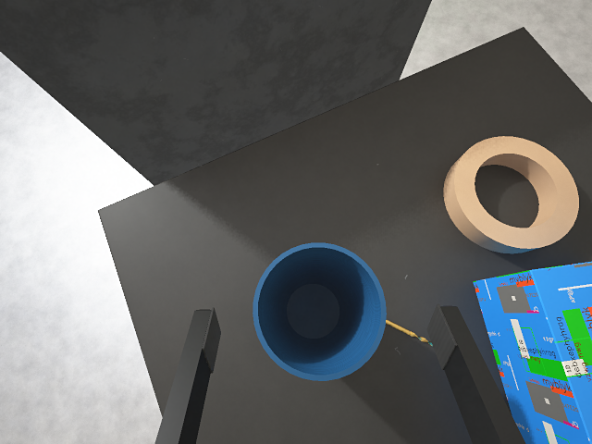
Operator: Tell me the distance from the viewpoint to the cup seen at (x=319, y=312).
Robot: about 288 millimetres
Operator: Distance of the surface at (x=274, y=212) from the lens?
Robot: about 321 millimetres
Operator: Going by depth from the camera, is the surface at (x=129, y=271) the nearer one relative to the surface at (x=552, y=375)?
Robot: no
